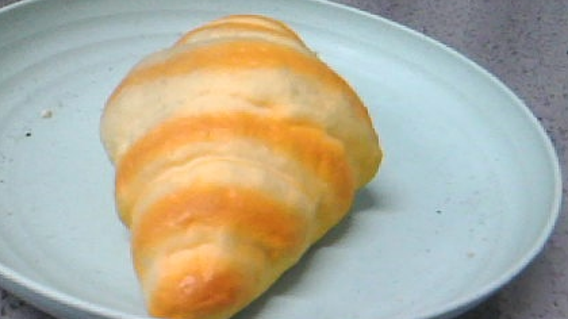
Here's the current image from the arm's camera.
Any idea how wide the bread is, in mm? 76 millimetres
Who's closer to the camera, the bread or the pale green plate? The bread
